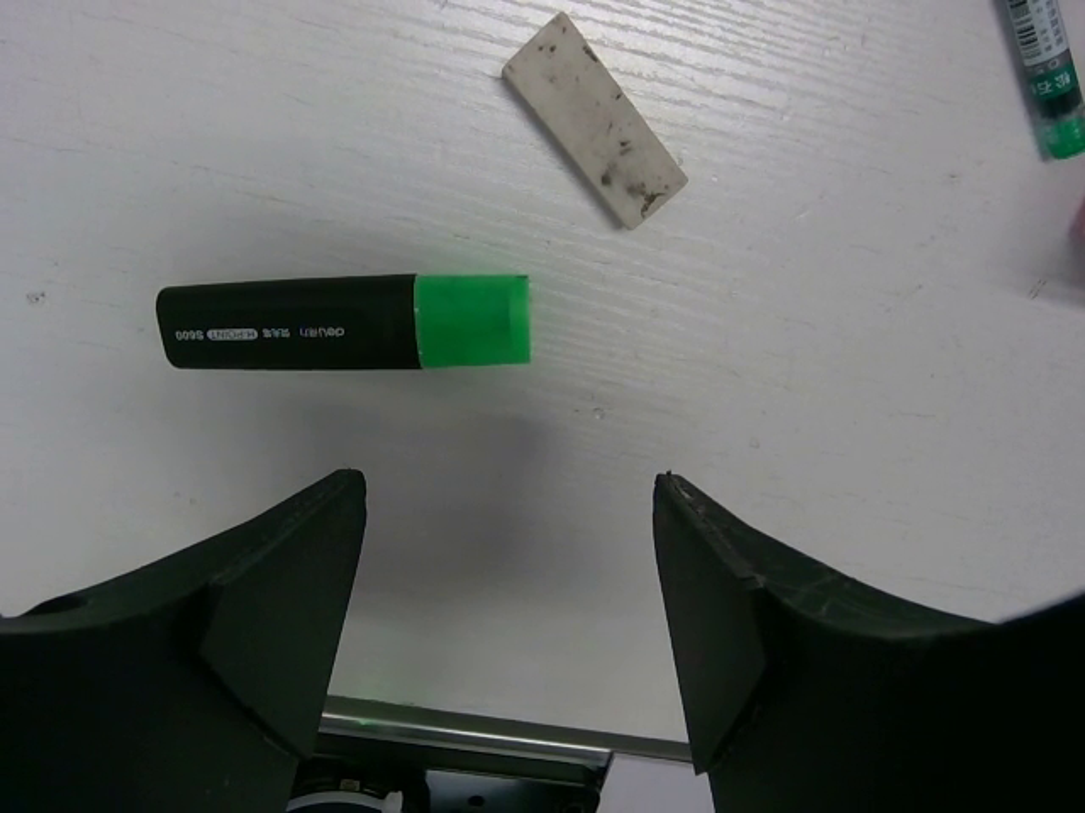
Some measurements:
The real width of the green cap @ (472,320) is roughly 0.03 meters.
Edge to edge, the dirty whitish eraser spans 0.02 meters.
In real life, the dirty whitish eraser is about 0.05 meters long.
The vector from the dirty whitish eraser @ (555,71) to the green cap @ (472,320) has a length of 0.07 meters.
